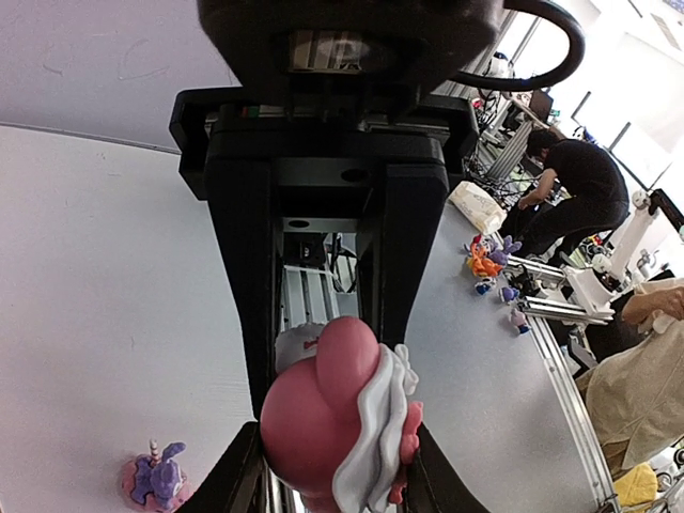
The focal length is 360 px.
The picture puts the spot at pixel (433, 187) at a depth of 10.1 centimetres.
The picture puts the spot at pixel (495, 480) at a depth of 39.3 centimetres.
The picture puts the spot at pixel (81, 439) at a depth of 26.4 centimetres.
